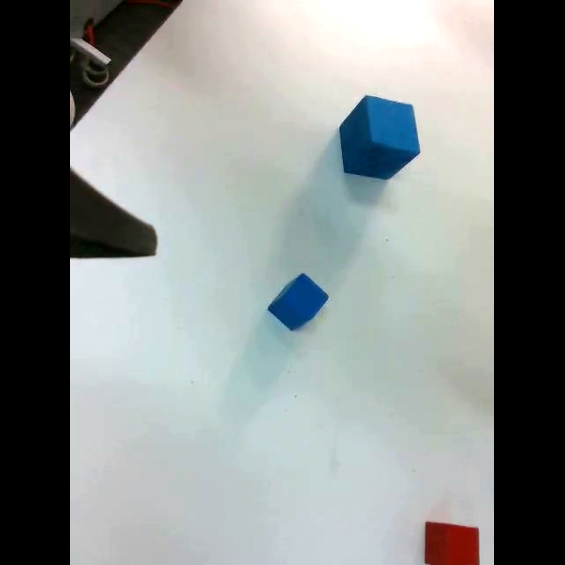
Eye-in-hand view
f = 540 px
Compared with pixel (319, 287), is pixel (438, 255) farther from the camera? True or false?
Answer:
True.
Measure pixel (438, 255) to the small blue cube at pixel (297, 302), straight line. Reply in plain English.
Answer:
Taking depth into account, pixel (438, 255) and the small blue cube at pixel (297, 302) are 7.1 inches apart.
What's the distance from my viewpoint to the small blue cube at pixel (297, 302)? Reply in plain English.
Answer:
The small blue cube at pixel (297, 302) appears at a camera distance of 15.9 inches.
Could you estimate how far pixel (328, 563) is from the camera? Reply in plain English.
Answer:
The z-distance from the camera to pixel (328, 563) is 15.1 inches.
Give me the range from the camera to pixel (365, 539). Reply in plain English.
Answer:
The estimated depth of pixel (365, 539) from the camera is 15.7 inches.
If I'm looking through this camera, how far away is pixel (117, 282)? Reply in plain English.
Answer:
The distance between the camera and pixel (117, 282) comes out to 15.2 inches.
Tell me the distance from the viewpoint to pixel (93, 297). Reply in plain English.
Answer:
Measured from the camera, pixel (93, 297) is 14.8 inches away.
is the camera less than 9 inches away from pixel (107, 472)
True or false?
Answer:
False.
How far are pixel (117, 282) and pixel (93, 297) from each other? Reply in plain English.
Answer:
distance from pixel (117, 282) to pixel (93, 297) is roughly 0.8 inches
